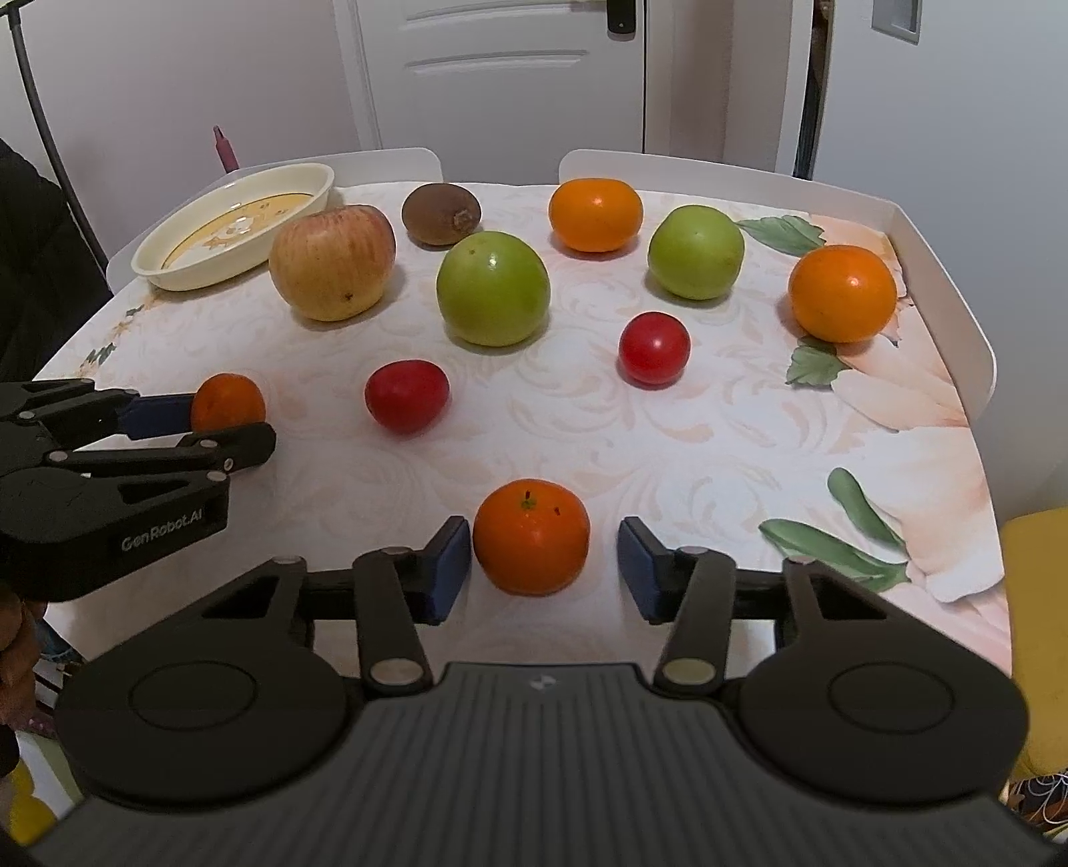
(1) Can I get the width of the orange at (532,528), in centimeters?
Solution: 3.6 cm.
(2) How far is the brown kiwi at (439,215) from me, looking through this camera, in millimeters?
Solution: 305 mm.
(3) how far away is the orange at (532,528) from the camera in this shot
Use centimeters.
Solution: 14.2 cm.
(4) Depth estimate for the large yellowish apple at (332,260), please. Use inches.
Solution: 9.1 in.
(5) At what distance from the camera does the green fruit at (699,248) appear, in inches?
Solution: 9.2 in.
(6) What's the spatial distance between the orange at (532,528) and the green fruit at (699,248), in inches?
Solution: 6.7 in.
